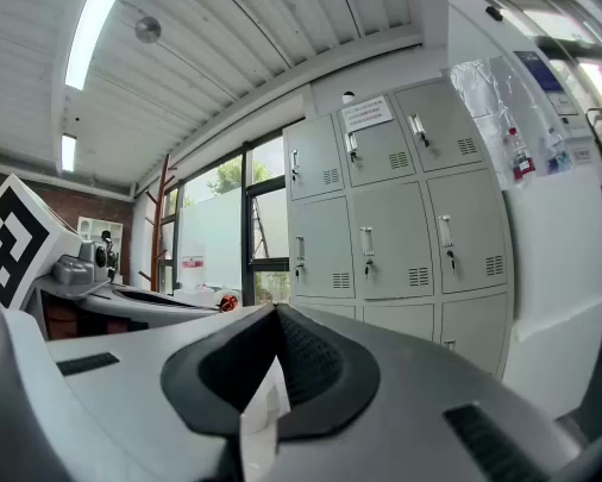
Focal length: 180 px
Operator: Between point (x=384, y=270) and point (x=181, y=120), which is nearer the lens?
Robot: Pretty sure it's point (x=384, y=270).
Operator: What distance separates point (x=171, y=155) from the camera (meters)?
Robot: Roughly 2.28 m from the viewpoint.
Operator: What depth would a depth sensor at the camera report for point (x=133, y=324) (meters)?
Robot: It's roughly 0.09 m from the lens.
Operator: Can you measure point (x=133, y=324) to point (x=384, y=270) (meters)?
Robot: Around 0.71 m, point to point.
